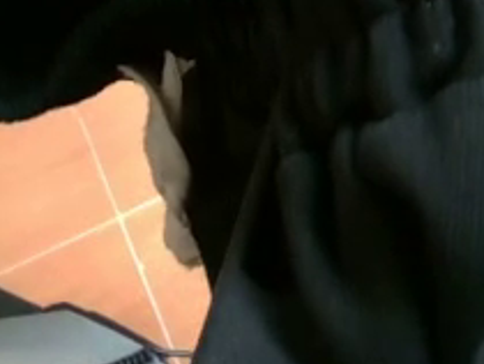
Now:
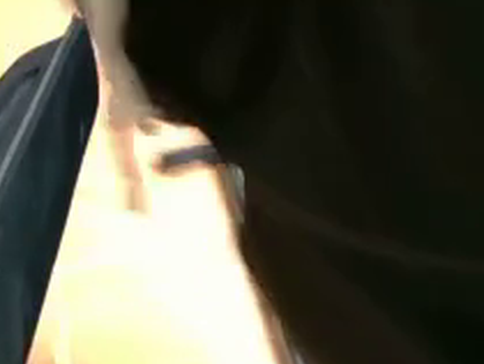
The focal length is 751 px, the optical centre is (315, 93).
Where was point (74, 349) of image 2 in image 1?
[157, 291]
